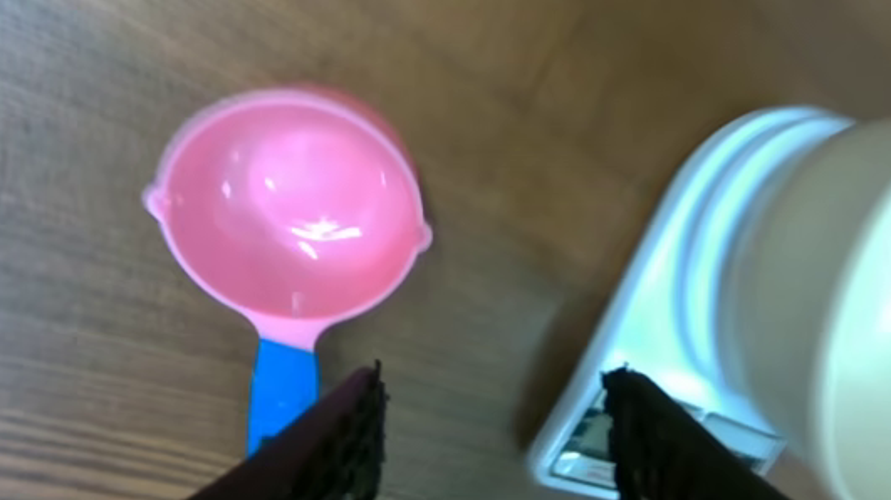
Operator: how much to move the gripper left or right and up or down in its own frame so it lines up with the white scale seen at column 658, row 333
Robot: Right by 6.9 centimetres and down by 8.8 centimetres.
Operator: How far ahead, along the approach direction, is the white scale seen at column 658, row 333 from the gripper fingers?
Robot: 12.5 centimetres.
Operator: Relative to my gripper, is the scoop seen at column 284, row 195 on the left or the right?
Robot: Left.
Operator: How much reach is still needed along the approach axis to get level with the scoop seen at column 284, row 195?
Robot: 8.4 centimetres.
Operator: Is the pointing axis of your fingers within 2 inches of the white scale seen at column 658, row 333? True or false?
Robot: False.
